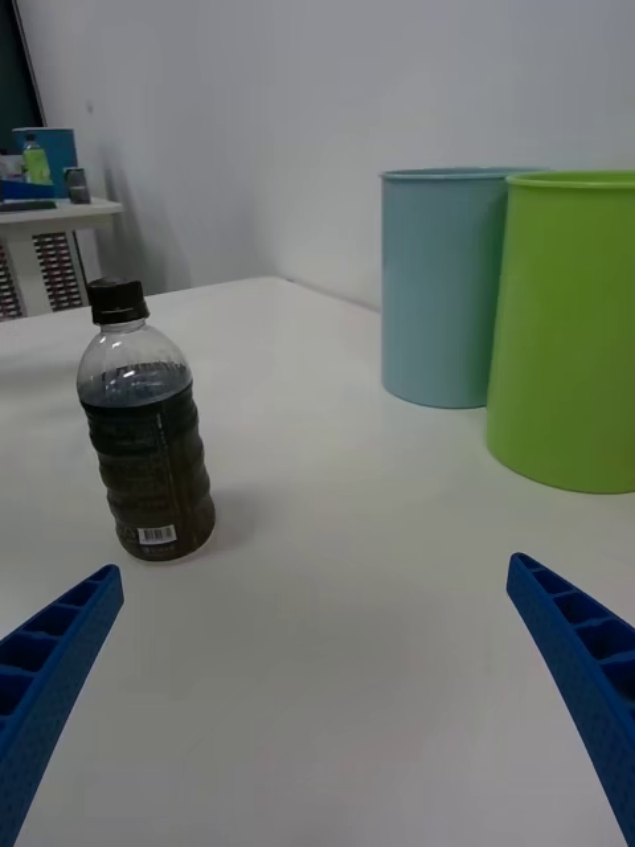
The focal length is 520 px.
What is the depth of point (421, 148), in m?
0.677
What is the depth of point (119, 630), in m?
0.302
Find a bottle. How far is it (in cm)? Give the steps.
Pixel: (143, 437)
Opposite edges: (105, 279), (183, 557)
Size in pixels = √((183 − 105)² + (557 − 279)²) = 289 px
Actual size ≈ 18.4 cm
Depth = focal length × actual size ÷ size in pixels = 520 × 18.4 ÷ 289 = 33.1 cm
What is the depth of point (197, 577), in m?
0.338
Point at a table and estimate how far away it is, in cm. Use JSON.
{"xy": [344, 662], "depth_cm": 27.8}
